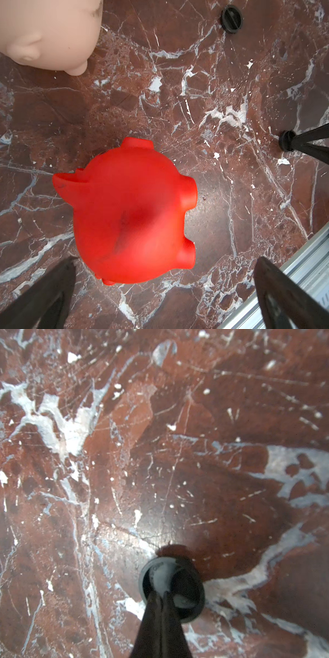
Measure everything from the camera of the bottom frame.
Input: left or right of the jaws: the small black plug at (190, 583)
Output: right
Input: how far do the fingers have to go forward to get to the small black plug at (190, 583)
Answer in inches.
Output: 0.3
